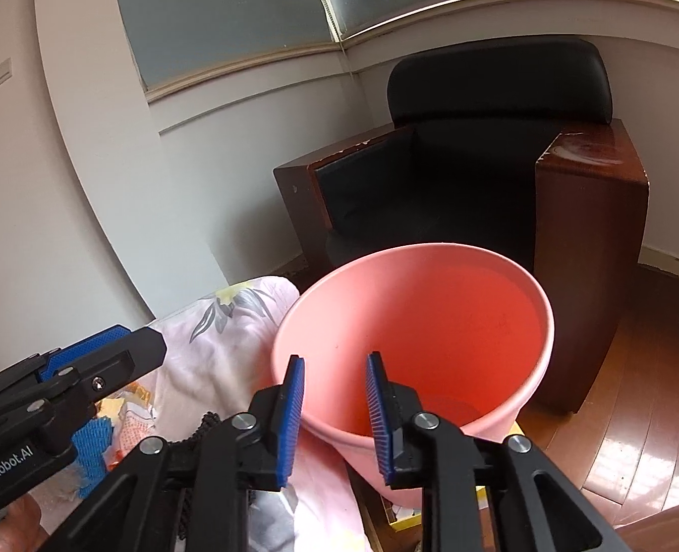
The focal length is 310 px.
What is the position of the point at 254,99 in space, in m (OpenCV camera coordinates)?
(-0.342, -0.721, 1.089)

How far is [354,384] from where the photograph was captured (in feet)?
1.157

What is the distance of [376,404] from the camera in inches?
3.68

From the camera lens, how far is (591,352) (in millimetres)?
412

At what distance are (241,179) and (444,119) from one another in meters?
0.801

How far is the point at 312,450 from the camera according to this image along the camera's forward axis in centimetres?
24.0

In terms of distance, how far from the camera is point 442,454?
6.4cm

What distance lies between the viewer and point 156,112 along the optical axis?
2.789 feet

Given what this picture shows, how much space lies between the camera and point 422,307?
0.336 meters

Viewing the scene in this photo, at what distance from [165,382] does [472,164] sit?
0.943m

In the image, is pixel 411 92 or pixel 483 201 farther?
pixel 411 92

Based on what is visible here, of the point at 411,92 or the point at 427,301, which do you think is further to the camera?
the point at 411,92

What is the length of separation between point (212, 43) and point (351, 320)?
121.8cm

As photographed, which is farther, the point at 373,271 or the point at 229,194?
the point at 229,194

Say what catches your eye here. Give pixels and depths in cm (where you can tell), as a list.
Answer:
- salmon-pink bucket (413, 253): 31.9 cm
- blue foam net (93, 442)
- black armchair (459, 177): 90.3 cm
- yellow-edged box (403, 513): 28.3 cm

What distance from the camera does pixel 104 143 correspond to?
2.076ft

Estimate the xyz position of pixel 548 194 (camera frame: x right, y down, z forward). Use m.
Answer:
(0.295, -0.117, 0.356)

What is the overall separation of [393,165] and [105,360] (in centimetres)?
96.9
